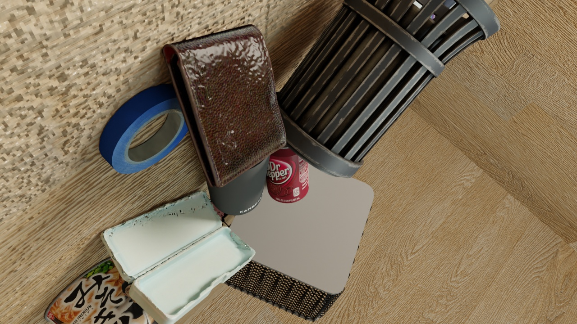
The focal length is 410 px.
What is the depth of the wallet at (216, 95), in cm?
35.6
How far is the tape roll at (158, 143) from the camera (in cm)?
36.7
